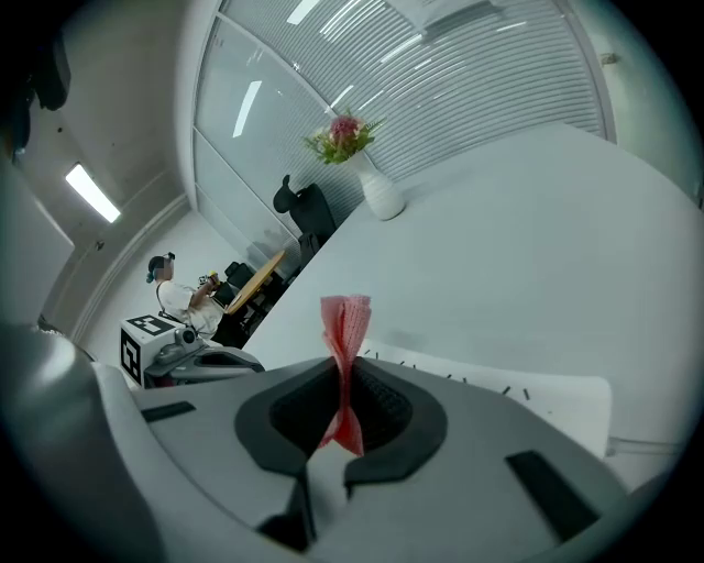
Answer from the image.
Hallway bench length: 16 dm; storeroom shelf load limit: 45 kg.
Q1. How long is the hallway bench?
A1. 16 dm

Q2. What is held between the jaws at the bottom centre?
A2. It's a piece of thin, pinkish-red cloth.

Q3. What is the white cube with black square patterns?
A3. It's a block with fiducial markers printed on its faces, used for tracking.

Q4. Please report the distance between the lens and the cloth at column 345, row 326.
A4. 100 mm

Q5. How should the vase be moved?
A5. Grip it gently around the body and keep it upright so it doesn't tip or break.

Q6. depth from camera for point column 275, row 225
A6. 1681 mm

